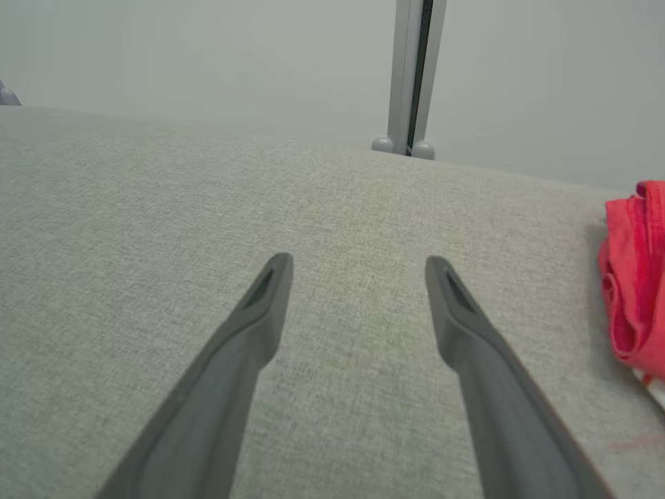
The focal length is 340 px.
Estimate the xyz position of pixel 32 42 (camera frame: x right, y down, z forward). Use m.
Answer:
(-0.627, -0.433, 0.717)

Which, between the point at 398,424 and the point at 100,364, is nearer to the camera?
the point at 398,424

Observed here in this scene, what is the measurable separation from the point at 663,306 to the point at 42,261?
1.006 feet

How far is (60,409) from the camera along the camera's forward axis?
0.136 meters

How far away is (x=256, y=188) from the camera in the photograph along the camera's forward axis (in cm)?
24.6

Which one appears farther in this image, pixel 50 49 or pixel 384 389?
pixel 50 49

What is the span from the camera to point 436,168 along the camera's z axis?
28.4cm

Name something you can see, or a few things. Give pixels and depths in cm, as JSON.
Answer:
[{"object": "plain pale wall", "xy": [197, 55], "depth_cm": 60.0}, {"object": "grey upright post", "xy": [411, 69], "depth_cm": 49.2}]

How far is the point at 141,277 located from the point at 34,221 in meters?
0.103

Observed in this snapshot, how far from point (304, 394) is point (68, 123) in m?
0.405

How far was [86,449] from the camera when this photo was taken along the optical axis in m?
0.125

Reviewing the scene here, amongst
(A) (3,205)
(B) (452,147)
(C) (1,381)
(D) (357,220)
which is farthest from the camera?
(B) (452,147)

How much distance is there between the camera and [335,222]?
0.697ft

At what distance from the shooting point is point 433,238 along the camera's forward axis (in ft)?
0.654

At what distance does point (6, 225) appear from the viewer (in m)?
0.223

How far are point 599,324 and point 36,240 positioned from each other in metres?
0.312

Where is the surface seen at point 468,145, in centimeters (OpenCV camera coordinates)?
(22.2, -17.1, 53.2)

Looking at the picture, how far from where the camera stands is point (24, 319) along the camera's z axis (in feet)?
0.548
